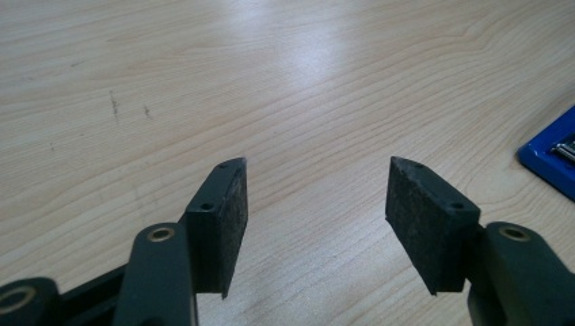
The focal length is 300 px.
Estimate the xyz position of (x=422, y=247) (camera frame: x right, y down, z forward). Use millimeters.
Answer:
(37, 23, 81)

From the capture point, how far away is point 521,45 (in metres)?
0.268

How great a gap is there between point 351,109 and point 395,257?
0.364 ft

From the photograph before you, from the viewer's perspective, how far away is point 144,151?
0.193 meters

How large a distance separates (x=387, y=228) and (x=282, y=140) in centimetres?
8.6

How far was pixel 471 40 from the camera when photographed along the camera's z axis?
27.4 centimetres

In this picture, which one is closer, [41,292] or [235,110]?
[41,292]

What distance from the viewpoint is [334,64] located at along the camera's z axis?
0.251 meters

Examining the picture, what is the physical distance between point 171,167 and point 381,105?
0.154 meters

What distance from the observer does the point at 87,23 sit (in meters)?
0.295

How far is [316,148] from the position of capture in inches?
7.64

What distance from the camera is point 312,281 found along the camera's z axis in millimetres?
142

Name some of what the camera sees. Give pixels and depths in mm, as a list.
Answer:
- stapler (549, 158): 173 mm

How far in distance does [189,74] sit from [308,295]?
195 millimetres

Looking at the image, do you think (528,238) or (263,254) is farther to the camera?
(263,254)

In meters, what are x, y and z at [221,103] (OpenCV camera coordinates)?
(-0.050, -0.045, 0.221)

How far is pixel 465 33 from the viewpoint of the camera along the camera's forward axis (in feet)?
0.921

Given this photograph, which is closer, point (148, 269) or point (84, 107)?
point (148, 269)
